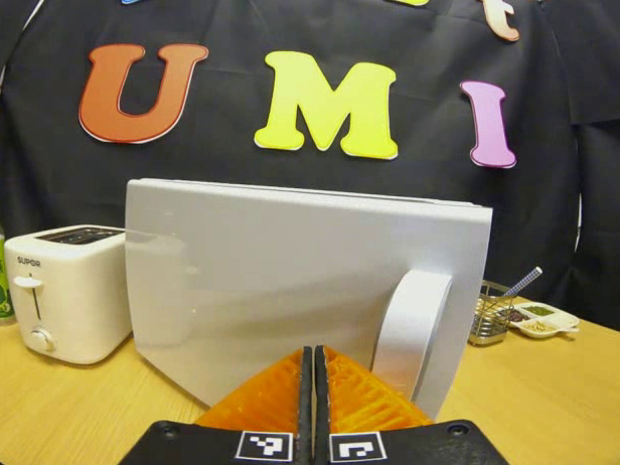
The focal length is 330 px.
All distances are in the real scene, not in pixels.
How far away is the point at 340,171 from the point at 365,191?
0.254 feet

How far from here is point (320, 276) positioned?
169 mm

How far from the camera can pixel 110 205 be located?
0.597 metres

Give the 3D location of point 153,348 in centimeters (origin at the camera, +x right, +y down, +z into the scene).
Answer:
(-16.0, 13.8, 28.2)

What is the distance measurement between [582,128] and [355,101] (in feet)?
2.723

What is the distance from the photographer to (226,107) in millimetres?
638

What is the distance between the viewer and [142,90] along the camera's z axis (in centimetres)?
58.6

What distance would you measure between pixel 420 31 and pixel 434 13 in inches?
4.74

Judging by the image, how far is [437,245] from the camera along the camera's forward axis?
0.469ft

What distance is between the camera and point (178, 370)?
0.852 ft

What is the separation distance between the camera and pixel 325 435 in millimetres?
78

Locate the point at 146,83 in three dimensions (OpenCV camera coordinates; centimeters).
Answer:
(-37.8, -37.3, 58.6)

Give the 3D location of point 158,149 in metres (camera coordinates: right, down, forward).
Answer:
(-0.327, -0.195, 0.612)

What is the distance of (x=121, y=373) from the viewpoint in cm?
28.6

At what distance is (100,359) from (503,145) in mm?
979

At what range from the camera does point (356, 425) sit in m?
0.085

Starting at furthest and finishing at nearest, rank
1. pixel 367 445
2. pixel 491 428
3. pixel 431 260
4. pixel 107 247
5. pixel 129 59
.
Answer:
pixel 129 59, pixel 107 247, pixel 491 428, pixel 431 260, pixel 367 445

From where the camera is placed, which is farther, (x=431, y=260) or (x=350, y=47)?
(x=350, y=47)

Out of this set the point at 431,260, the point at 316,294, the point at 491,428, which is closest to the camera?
the point at 431,260

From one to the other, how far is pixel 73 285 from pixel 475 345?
0.537m

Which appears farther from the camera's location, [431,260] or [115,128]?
[115,128]

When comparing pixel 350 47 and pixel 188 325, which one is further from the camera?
pixel 350 47

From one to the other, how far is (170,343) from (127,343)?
0.162 meters
